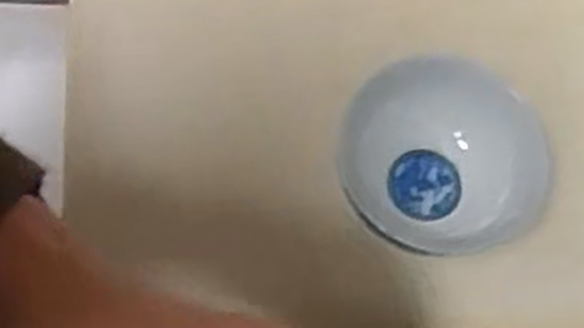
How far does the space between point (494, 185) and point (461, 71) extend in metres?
0.07

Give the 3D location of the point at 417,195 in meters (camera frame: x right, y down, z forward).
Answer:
(0.077, 0.020, 0.649)

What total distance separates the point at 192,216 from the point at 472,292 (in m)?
0.18

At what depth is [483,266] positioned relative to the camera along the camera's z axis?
0.65 metres

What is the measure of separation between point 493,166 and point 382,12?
13.5cm

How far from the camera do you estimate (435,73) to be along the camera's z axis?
622 millimetres

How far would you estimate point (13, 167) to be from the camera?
0.39m

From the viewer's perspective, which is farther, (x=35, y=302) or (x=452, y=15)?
(x=452, y=15)

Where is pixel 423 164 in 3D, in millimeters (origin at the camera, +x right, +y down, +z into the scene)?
(81, 1, 653)

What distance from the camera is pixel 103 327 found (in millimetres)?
358

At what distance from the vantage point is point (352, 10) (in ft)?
2.31

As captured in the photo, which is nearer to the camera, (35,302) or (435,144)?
(35,302)

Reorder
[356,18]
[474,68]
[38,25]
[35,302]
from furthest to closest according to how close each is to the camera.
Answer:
1. [38,25]
2. [356,18]
3. [474,68]
4. [35,302]

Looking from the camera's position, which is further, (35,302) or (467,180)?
(467,180)

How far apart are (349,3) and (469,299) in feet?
0.70

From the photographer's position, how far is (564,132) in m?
0.68

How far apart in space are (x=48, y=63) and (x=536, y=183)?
3.076ft

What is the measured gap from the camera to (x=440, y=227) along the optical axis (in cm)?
63.8

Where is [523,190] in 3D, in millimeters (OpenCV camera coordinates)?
(138, 16, 635)

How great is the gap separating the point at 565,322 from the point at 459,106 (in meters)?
0.15

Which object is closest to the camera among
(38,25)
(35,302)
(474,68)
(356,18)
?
(35,302)

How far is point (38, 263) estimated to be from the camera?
36.5 cm

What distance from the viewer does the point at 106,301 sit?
36.5 centimetres
